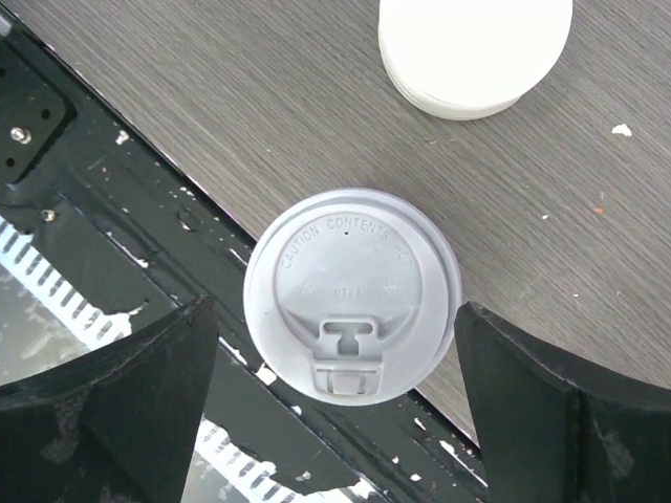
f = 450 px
### If you stretched a string from the table at (x=640, y=241) straight to point (x=356, y=145), how long would it be? I need it in mm.
About 173 millimetres

### How far back from the lens is the table at (x=640, y=241)? I need it in mm.
About 254 millimetres

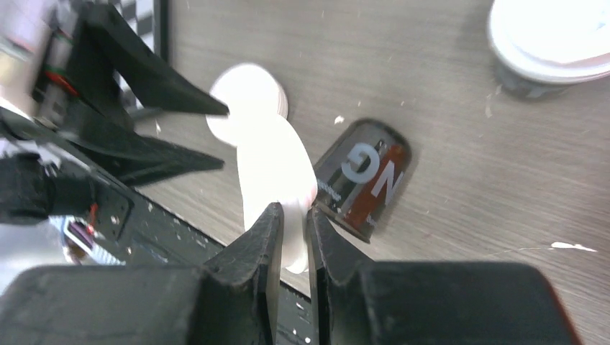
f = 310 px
### If you stretched a string from point (x=388, y=123) straight to point (x=332, y=95), how long would it be? I need it in mm.
About 72 millimetres

### How far back from the lens is the held lid at (x=276, y=172)? I need it in mm.
About 143 millimetres

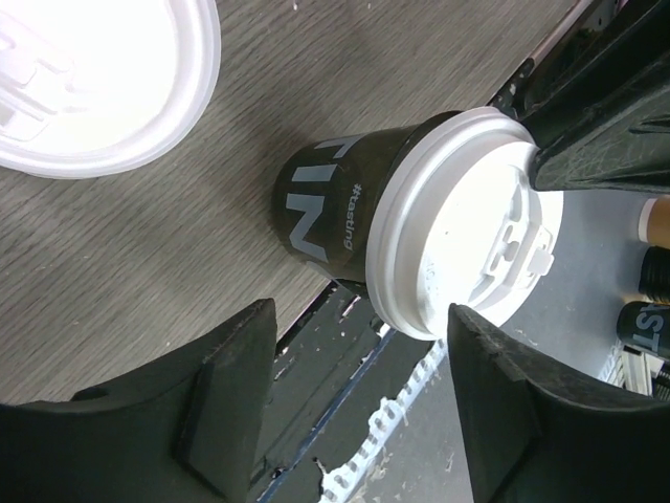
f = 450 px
### If you stretched a string from the cup at (x=327, y=210) straight to point (x=89, y=320), how long would it be? I need it in mm.
About 105 millimetres

### How far back from the lens is the cup at (x=327, y=210)? I need it in mm.
About 183 millimetres

